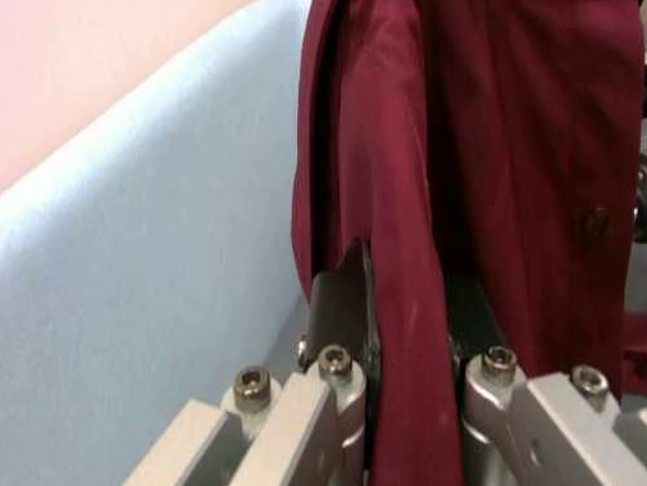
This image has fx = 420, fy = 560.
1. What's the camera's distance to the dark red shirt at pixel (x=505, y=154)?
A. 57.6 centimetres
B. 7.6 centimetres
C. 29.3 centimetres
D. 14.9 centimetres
D
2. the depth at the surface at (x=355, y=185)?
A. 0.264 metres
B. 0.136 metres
B
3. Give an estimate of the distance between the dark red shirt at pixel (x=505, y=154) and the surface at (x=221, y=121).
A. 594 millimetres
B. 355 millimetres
A
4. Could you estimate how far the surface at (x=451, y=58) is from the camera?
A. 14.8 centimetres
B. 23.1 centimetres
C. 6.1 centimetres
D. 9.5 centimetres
A
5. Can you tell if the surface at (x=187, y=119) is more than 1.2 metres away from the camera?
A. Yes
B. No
B
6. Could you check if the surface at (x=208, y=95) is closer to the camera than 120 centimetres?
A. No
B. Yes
B
